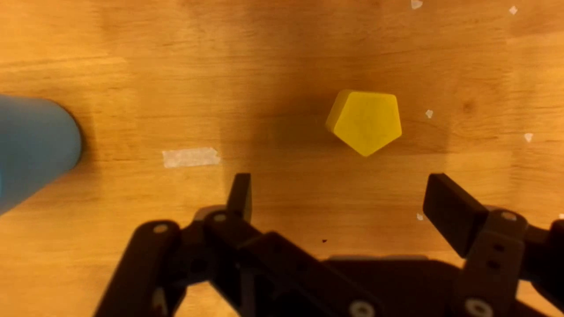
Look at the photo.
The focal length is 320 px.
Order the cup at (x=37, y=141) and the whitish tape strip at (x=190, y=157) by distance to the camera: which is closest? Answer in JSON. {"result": "cup"}
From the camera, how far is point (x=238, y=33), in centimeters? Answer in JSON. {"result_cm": 22.9}
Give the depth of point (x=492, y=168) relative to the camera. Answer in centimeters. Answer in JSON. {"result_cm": 24.5}
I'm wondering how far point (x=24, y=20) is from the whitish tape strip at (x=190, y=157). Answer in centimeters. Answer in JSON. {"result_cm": 14.9}
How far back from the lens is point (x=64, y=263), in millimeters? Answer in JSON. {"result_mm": 270}
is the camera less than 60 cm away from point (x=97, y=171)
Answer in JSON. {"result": true}
